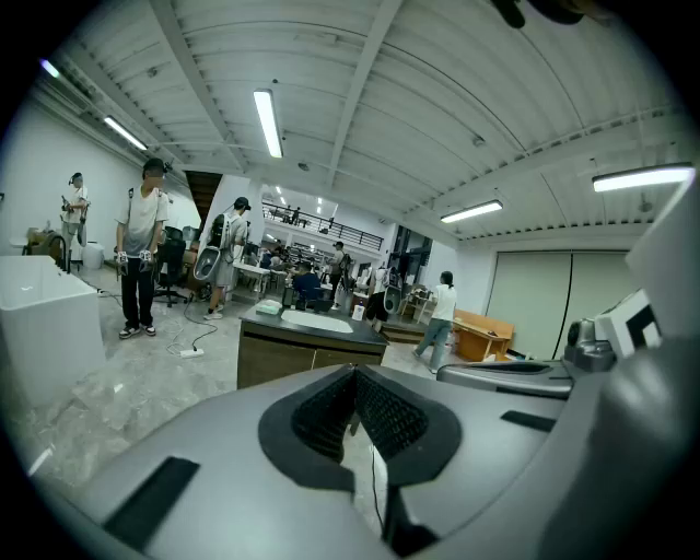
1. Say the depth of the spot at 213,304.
Around 2.03 meters.
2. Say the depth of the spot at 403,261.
Around 5.36 meters.
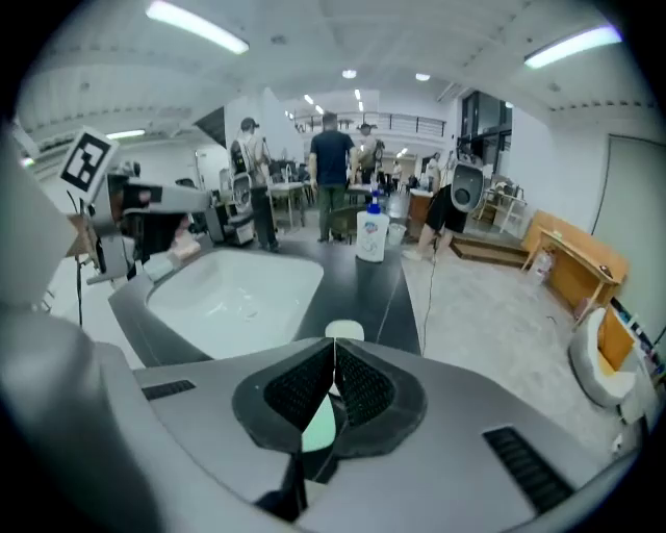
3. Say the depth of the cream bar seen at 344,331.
Around 0.20 meters.
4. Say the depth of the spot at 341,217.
Around 1.54 meters.
